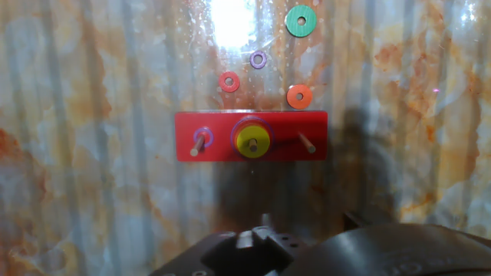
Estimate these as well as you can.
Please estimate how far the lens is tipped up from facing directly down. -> About 12 degrees
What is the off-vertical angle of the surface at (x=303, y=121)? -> About 90 degrees
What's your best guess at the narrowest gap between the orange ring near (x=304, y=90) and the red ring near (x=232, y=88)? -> About 6 cm
